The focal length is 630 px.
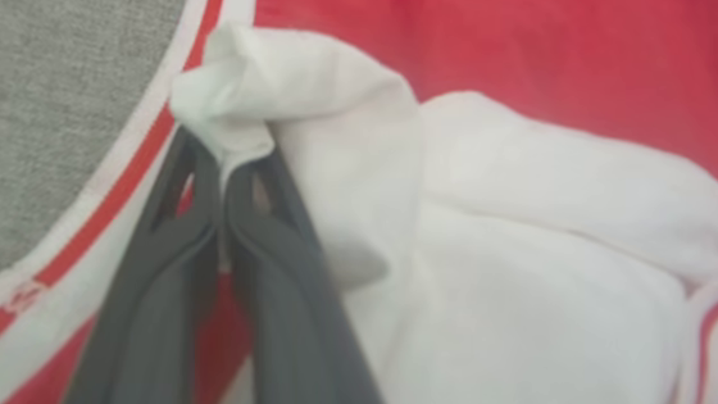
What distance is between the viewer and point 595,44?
0.18m

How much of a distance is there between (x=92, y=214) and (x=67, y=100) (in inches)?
0.94

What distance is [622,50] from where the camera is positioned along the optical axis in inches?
7.30

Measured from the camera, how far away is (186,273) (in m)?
0.07

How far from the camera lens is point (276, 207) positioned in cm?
8.5

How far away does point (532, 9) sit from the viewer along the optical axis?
0.18m

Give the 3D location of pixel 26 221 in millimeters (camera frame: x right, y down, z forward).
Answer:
(-56, 4, 102)

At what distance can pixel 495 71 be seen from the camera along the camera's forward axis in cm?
15.7

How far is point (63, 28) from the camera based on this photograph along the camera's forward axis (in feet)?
0.38

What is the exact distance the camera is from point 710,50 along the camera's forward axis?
0.20 m

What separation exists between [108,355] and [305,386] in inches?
0.78

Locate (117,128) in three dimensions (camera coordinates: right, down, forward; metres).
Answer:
(-0.046, -0.013, 0.115)

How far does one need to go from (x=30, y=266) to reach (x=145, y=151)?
28 mm

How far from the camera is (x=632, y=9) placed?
0.645 ft

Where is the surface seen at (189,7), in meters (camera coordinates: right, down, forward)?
(-0.037, -0.042, 0.130)
